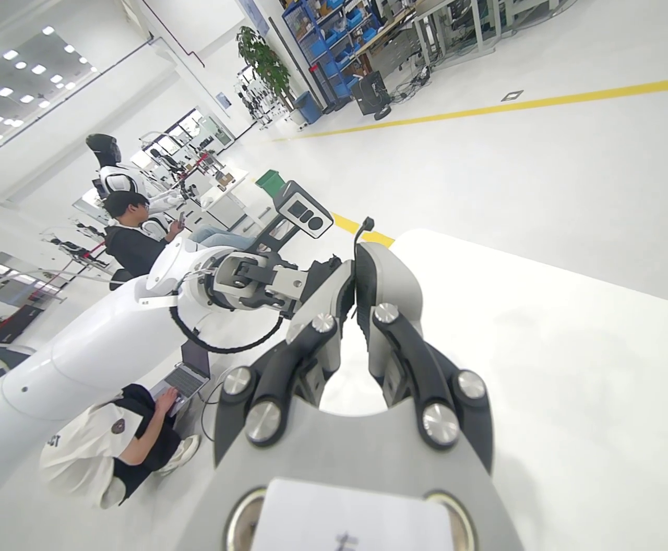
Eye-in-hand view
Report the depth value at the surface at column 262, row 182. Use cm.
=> approx. 243.1 cm
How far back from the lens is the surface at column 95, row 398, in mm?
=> approx. 255 mm
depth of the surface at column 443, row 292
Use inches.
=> approx. 16.5 in
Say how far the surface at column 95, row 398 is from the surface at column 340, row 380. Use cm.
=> approx. 31.0 cm
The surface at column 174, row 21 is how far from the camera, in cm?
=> approx. 450.6 cm
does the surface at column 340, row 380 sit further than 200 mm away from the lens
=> yes
